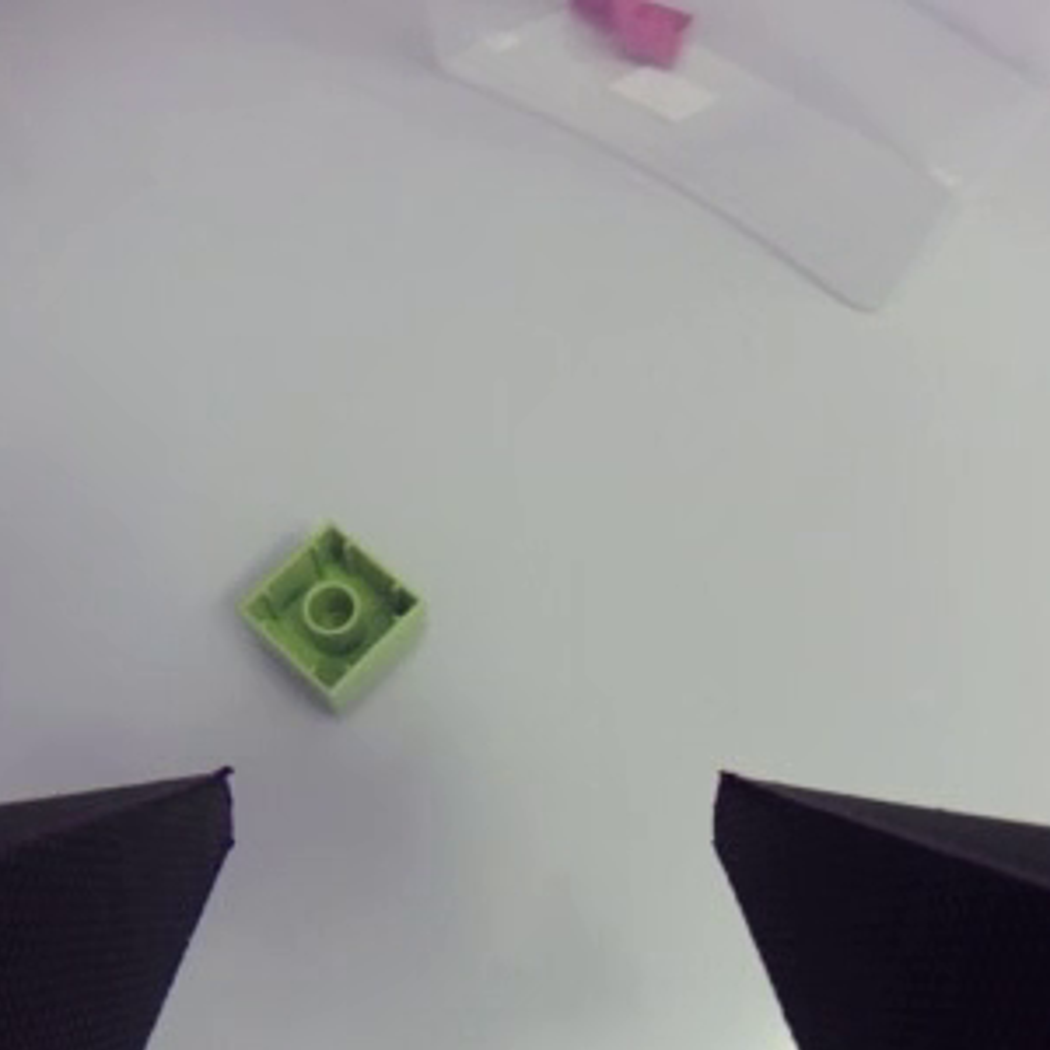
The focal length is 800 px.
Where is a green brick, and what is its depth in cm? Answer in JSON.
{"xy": [330, 610], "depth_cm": 19.1}
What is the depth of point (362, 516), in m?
0.21
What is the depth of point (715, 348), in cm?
24.7
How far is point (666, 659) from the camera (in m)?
0.20
